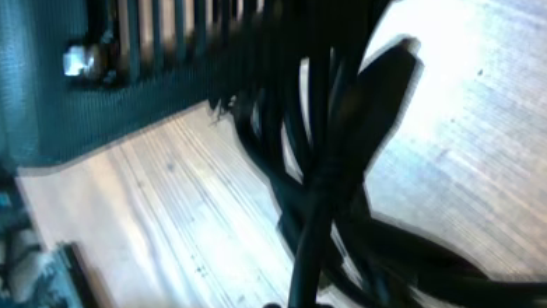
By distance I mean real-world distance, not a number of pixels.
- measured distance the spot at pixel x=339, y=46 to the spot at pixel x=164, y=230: 39.6 cm.
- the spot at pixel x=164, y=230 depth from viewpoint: 47.1 cm.
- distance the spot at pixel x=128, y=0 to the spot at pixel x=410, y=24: 27.8 cm.
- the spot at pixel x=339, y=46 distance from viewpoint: 11.0 cm.
